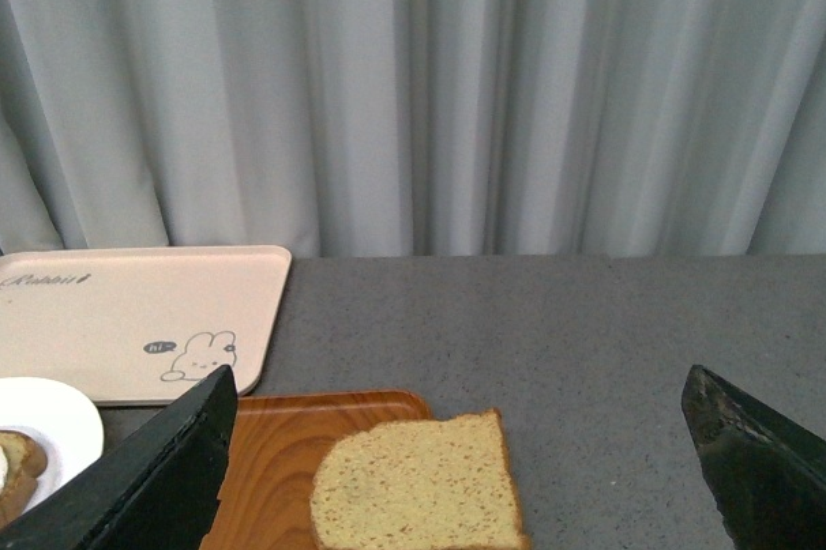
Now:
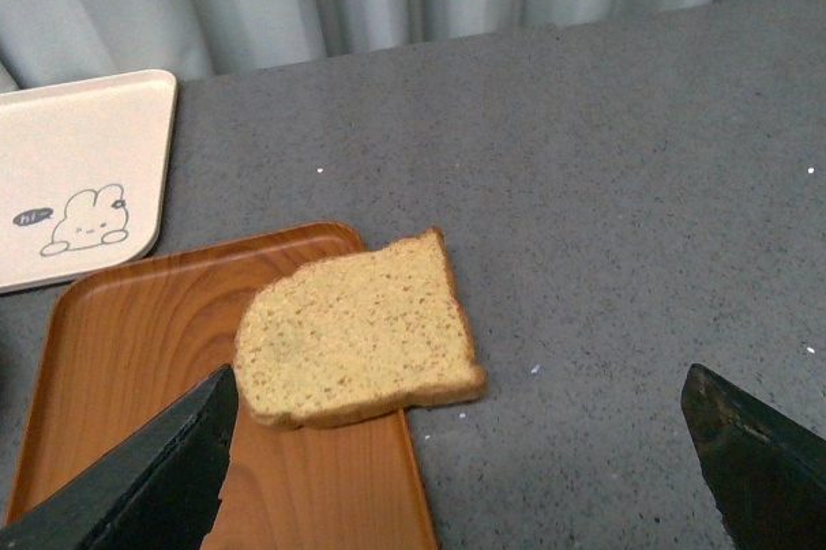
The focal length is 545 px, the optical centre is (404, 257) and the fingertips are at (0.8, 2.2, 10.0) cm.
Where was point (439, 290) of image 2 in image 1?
[495, 463]
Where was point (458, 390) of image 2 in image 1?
out of view
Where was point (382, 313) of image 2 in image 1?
[444, 475]
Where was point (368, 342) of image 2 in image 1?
[430, 498]
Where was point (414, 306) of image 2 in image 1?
[472, 473]
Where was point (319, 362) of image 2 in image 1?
[385, 509]
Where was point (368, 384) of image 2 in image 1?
[426, 536]
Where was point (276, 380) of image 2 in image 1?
[345, 519]
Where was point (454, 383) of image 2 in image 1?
[502, 547]
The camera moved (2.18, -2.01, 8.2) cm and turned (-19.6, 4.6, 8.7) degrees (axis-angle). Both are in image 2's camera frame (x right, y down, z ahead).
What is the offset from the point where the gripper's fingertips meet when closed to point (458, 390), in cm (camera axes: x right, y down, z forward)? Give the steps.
In image 1: out of view, so can't triangulate
Depth: about 29.3 cm
Right of the camera = (x - centre x) * depth / focal length = (458 - 404) * 29.3 / 545 = 2.9 cm
Down from the camera = (y - centre y) * depth / focal length = (390 - 257) * 29.3 / 545 = 7.2 cm
Offset = (right, down, depth) - fingertips = (2.9, 7.2, 29.3) - (0.8, 2.2, 10.0) = (2.1, 5.0, 19.3) cm
Would the fingertips close on that exact spot? no
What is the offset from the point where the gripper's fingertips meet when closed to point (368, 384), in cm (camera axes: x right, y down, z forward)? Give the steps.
In image 1: (426, 536)
Lens distortion: small
Without the rotation = (426, 536) rotated by (19.6, -4.6, -8.7) degrees = (406, 327)
Parallax in y = 327 - 384 = -57 px
Pixels from centre = 327 - 257 = 70 px
Depth = (focal length * move down - pixels from centre * move ahead) / parallax = (545 * (-2.01) - 70 * 8.2) / (-57) = (-1095.45 - 574) / (-57) = -1669.45 / (-57) = 29.3 cm
Right of the camera = (x - centre x) * depth / focal length = (368 - 404) * 29.3 / 545 = -1.9 cm
Down from the camera = (y - centre y) * depth / focal length = (384 - 257) * 29.3 / 545 = 6.8 cm
Offset = (right, down, depth) - fingertips = (-1.9, 6.8, 29.3) - (0.8, 2.2, 10.0) = (-2.7, 4.6, 19.3) cm
Would the fingertips close on that exact spot? no
